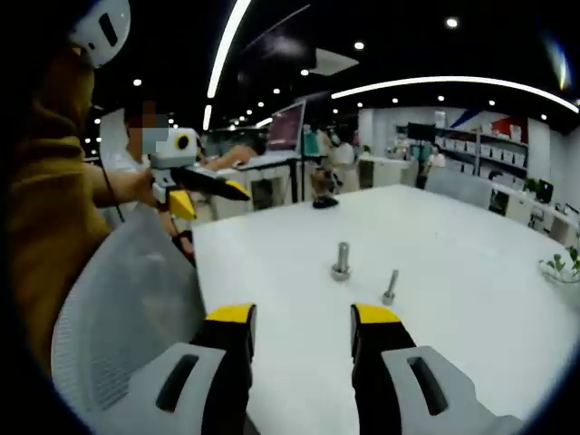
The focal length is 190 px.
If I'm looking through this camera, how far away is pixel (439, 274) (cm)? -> ~29.8 cm
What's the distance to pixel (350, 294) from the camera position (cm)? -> ~28.3 cm
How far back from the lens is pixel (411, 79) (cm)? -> ~233.9 cm
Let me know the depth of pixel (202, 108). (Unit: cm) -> ~358.5 cm
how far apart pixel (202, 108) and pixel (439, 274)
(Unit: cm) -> ~499.2 cm
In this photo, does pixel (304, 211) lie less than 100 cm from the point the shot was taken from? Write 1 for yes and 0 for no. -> 1
